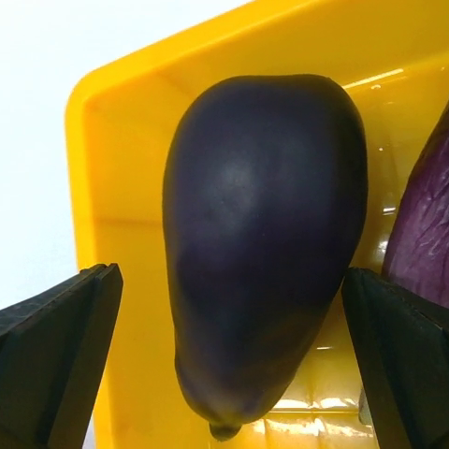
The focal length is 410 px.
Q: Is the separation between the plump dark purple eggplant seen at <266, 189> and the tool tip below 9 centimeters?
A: Yes
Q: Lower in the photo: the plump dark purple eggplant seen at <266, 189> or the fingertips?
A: The fingertips
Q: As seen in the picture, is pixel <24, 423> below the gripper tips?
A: Yes
